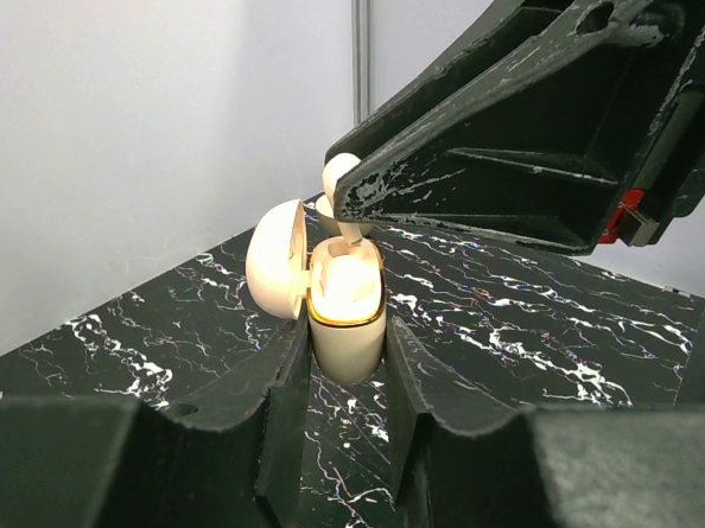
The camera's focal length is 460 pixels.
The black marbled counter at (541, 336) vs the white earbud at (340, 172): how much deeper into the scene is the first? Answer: That's about 0.476m.
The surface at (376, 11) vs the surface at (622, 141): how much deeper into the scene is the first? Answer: That's about 0.750m.
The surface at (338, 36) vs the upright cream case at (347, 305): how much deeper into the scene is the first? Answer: That's about 0.754m.
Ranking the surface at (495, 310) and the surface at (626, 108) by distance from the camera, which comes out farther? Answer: Looks like the surface at (495, 310).
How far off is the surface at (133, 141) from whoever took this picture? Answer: Maybe 0.648m.
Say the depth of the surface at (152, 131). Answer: About 0.664m.
